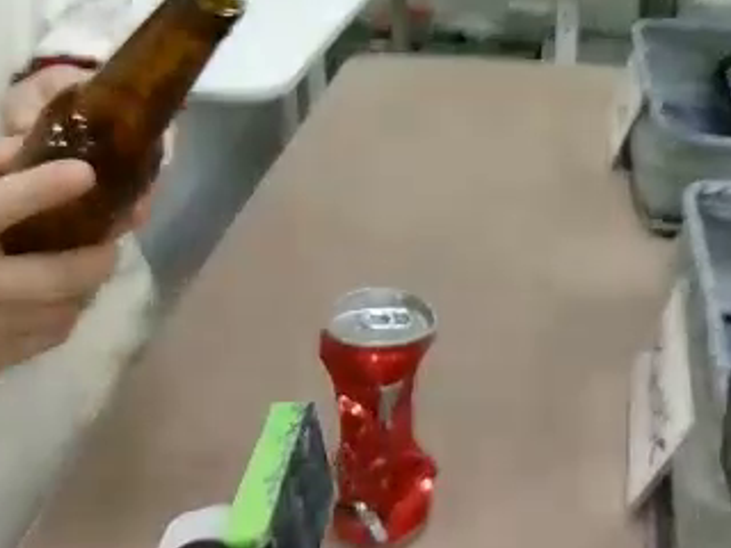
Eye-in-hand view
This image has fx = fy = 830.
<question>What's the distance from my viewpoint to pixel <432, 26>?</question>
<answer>306.8 cm</answer>
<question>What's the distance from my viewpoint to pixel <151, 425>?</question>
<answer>48.9 cm</answer>
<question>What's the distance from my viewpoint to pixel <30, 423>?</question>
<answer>51.5 cm</answer>
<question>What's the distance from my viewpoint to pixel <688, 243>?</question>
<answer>44.8 cm</answer>
